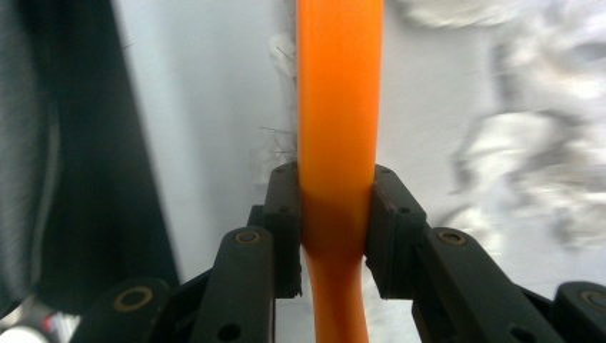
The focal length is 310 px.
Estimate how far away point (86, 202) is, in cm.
18.4
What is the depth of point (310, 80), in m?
0.083
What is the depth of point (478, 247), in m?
0.068
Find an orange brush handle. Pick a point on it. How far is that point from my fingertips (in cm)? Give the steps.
Where the fingertips would meet: pixel (327, 189), depth ≈ 11.2 cm
Orange brush handle: pixel (339, 25), depth ≈ 7.8 cm
Forward = object depth − fingertip depth = 7.8 − 11.2 = -3.4 cm
Right of the fingertips ≈ 0.0 cm
Down from the fingertips ≈ -4.3 cm
Distance = √(forward² + right² + down²) = √((-3.4)² + 0.0² + (-4.3)²) = 5.5 cm
